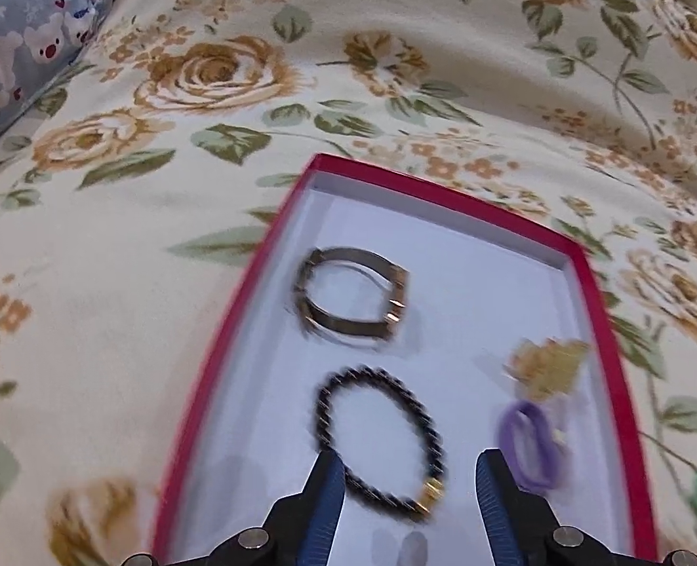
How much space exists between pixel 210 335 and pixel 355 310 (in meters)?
0.078

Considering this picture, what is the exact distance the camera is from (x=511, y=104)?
0.443 metres

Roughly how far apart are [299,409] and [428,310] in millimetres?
98

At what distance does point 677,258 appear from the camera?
13.67 inches

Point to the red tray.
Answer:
(618, 370)

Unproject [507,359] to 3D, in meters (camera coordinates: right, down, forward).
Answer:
(0.091, 0.042, 0.215)

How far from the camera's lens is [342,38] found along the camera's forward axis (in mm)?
407

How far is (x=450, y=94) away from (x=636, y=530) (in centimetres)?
47.2

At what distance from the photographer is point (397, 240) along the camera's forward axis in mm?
266

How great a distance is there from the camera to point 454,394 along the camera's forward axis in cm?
19.3

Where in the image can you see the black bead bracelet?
[379, 435]

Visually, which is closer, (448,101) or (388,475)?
(388,475)

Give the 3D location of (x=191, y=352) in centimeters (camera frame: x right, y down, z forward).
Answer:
(-7.8, 3.1, 18.6)

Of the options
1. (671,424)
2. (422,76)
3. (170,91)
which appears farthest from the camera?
(422,76)

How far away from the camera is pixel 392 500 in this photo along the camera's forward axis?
0.475 ft

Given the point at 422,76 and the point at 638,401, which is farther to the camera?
the point at 422,76

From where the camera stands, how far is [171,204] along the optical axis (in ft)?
0.925

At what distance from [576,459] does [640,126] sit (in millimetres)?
483

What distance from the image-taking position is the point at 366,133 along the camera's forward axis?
391mm
